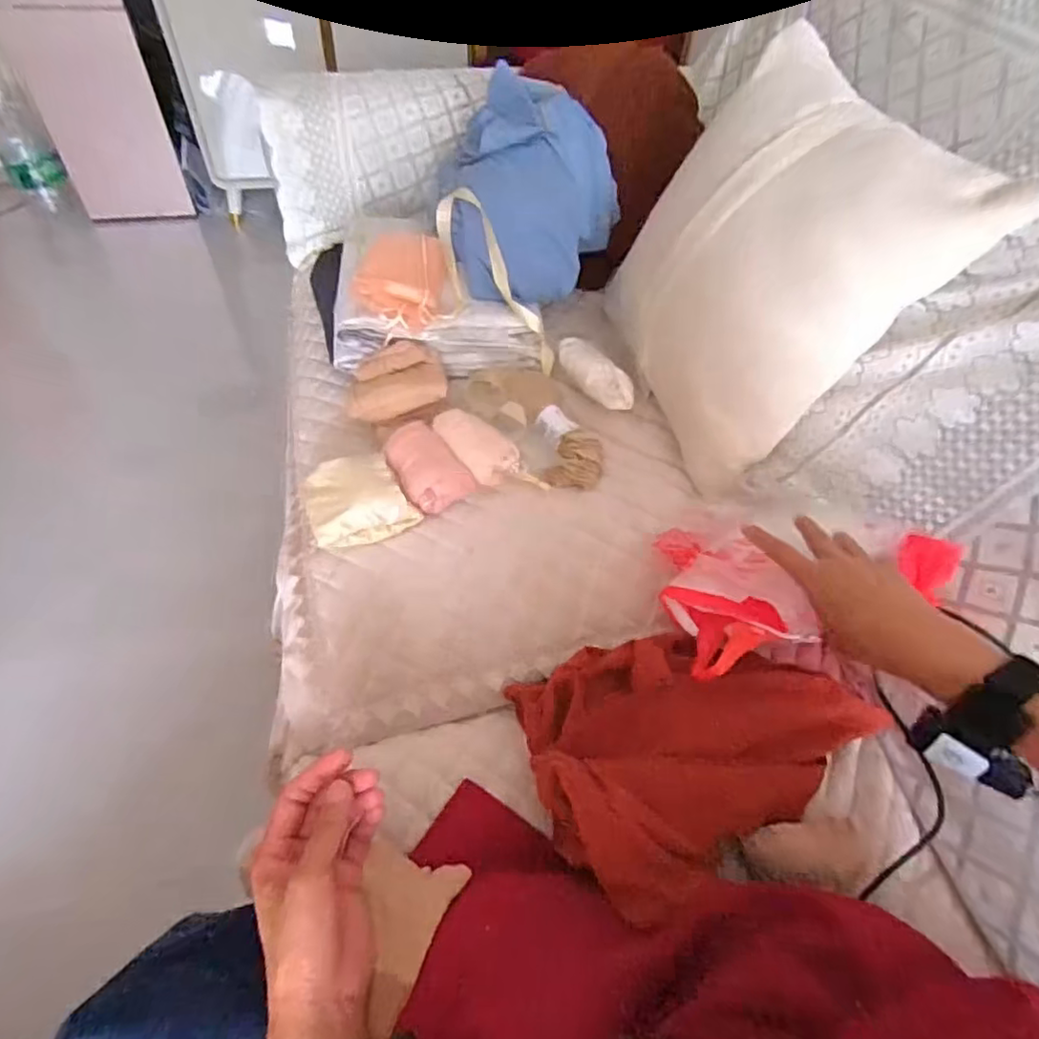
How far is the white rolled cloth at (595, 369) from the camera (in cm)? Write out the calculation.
Opposite edges: (558, 341), (633, 408)
Real size ≈ 12.7 cm
Apparent size = √((633 − 558)² + (408 − 341)²) = 101 px
Focal length ≈ 620 px
Depth = focal length × real size / apparent size = 620 × 12.7 / 101 = 78.0 cm
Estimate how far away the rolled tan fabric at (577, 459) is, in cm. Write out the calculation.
Opposite edges: (578, 428), (578, 490)
Real size ≈ 7.2 cm
Apparent size = 490 − 428 = 62 px
Depth = focal length × real size / apparent size = 620 × 7.2 / 62 = 72.0 cm
